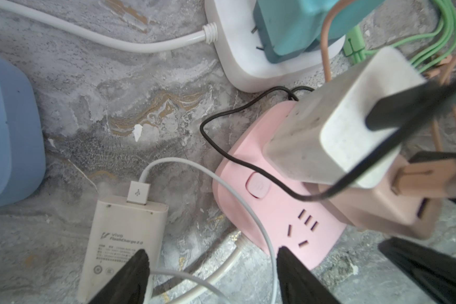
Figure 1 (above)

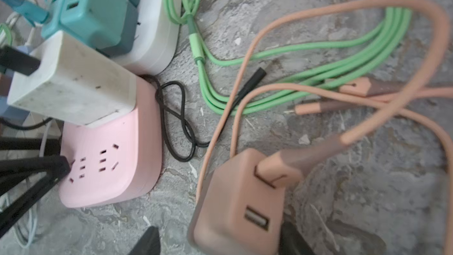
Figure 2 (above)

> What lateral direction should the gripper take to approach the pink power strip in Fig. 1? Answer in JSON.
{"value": "right"}
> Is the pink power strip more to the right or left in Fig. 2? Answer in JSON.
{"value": "left"}
